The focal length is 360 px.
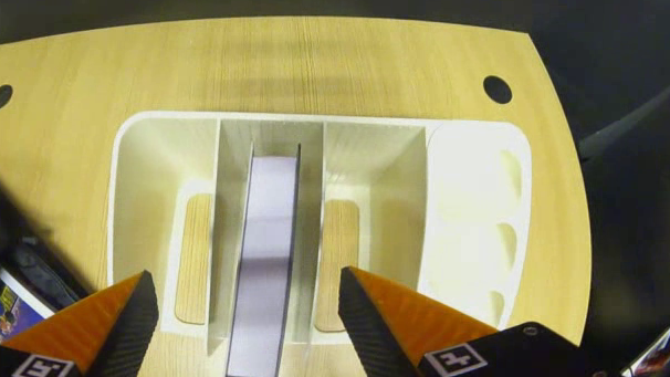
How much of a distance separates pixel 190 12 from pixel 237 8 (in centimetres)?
7.4

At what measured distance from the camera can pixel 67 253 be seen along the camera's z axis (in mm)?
364

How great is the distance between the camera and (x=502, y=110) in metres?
0.515

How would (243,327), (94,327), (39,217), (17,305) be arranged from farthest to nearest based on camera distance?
(39,217)
(17,305)
(243,327)
(94,327)

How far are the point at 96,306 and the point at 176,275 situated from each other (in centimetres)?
30.8

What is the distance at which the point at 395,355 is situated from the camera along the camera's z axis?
9.9cm

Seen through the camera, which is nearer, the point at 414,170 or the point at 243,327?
the point at 243,327

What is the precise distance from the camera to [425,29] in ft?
1.744

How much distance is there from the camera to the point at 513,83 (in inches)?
21.06

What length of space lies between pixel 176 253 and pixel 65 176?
21.0 cm

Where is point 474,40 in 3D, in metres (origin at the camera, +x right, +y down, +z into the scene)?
(0.266, -0.274, 0.544)

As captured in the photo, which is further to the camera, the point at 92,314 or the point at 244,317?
the point at 244,317

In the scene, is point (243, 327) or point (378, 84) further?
point (378, 84)

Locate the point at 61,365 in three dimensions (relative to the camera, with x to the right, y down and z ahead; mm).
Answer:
(-64, 57, 61)

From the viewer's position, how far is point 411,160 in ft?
1.036

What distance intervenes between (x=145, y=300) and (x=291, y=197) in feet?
0.339

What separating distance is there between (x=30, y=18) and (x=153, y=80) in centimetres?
27.2

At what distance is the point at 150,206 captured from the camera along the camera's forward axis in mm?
333

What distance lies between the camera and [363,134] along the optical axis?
29.6cm

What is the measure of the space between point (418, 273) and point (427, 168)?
0.313ft

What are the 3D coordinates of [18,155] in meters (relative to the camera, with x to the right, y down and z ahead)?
(-0.478, -0.040, 0.380)

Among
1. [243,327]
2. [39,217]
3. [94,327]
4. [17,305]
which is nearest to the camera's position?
[94,327]

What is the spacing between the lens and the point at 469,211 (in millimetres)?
293
